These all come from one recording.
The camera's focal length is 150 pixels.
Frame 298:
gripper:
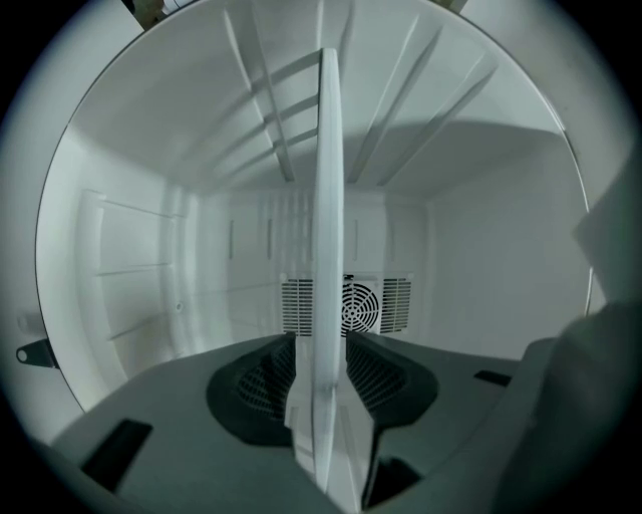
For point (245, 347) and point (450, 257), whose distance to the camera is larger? Point (450, 257), it's more distant.
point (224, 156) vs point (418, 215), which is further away That's point (418, 215).
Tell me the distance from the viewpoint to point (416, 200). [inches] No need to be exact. It's roughly 8 inches from the lens.
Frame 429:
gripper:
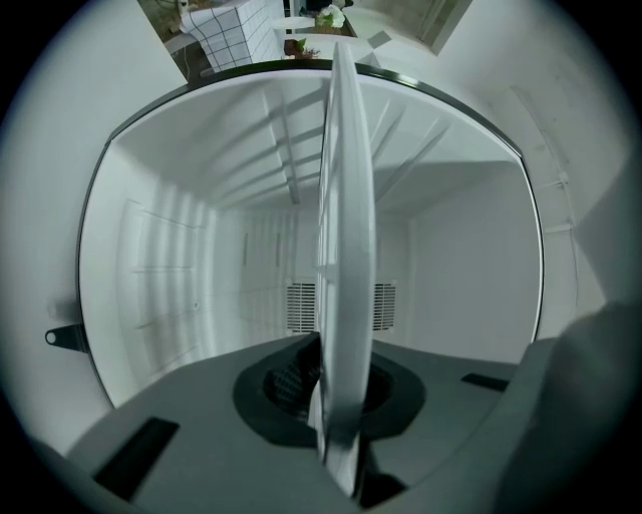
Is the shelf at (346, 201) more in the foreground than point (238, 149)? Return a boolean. True
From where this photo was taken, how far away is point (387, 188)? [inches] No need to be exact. 7 inches, roughly.
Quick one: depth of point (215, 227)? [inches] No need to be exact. Close to 9 inches.
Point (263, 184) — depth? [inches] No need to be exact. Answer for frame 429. Its depth is about 7 inches.
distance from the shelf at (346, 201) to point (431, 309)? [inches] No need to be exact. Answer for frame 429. About 10 inches.
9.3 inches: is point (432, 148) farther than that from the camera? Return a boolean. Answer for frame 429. False
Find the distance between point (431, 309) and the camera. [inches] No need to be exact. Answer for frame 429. Approximately 8 inches.
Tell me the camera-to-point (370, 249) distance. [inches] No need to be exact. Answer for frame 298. Roughly 8 inches from the viewpoint.
